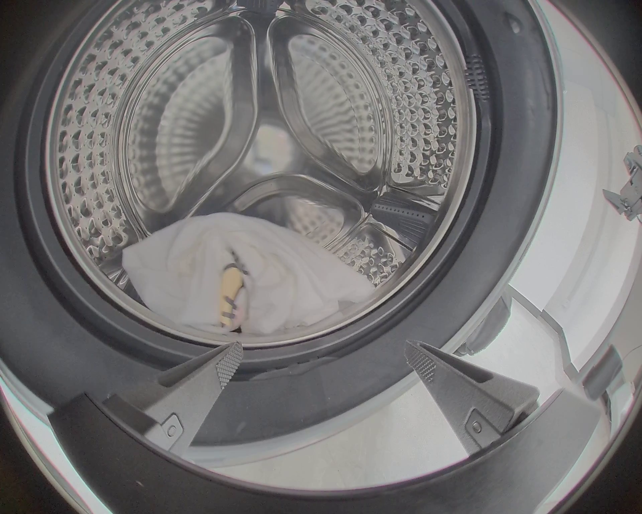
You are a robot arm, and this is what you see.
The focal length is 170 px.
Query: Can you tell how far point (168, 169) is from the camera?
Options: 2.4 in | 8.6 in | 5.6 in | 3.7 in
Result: 8.6 in
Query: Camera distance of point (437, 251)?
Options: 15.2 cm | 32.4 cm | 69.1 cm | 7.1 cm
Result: 15.2 cm
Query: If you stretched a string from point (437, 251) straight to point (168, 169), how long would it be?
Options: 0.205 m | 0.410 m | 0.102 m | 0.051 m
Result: 0.410 m
